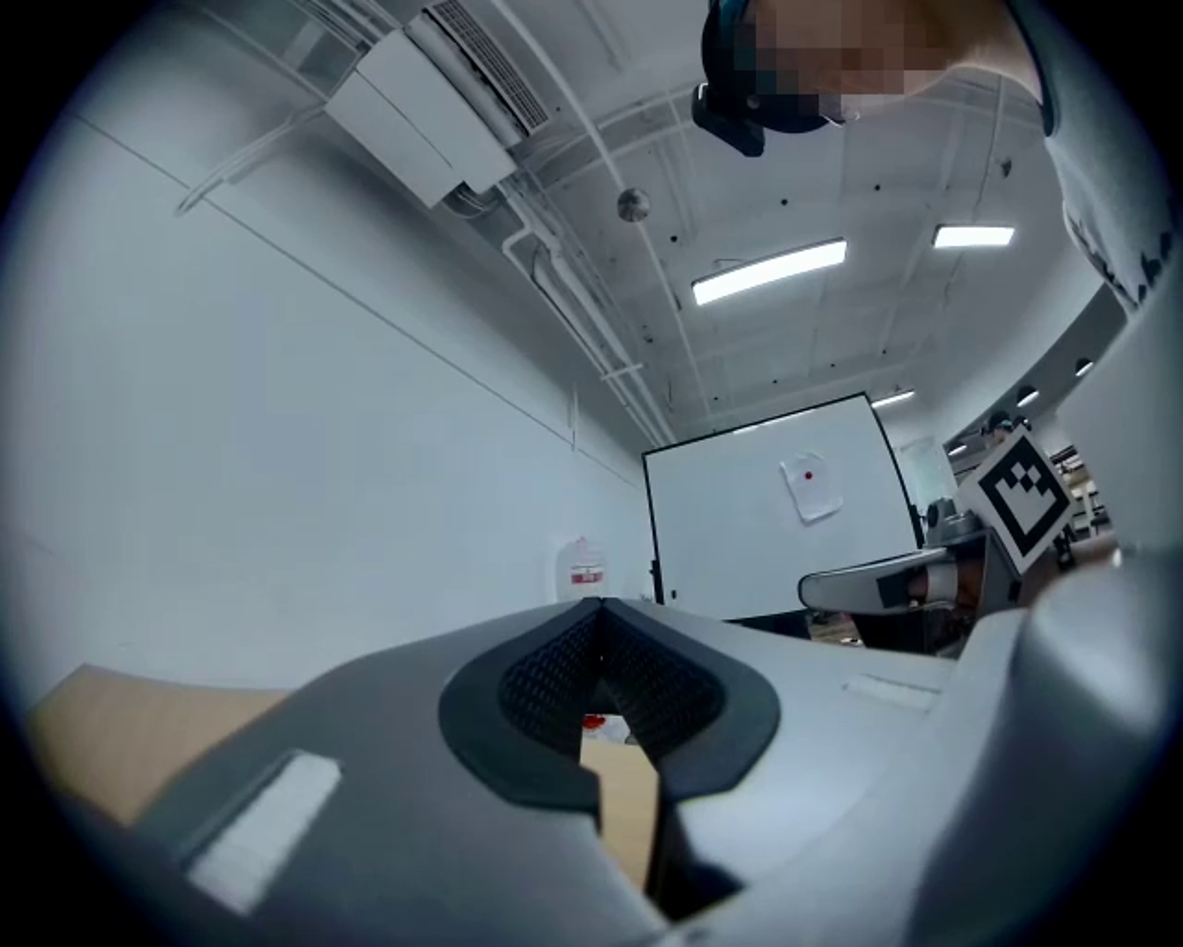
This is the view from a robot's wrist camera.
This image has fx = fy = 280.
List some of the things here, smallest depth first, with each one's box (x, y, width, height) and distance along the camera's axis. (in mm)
whiteboard: [645, 396, 272, 224]; 1082 mm
ceiling light: [691, 239, 156, 66]; 1561 mm
white plastic bag: [556, 536, 52, 65]; 1562 mm

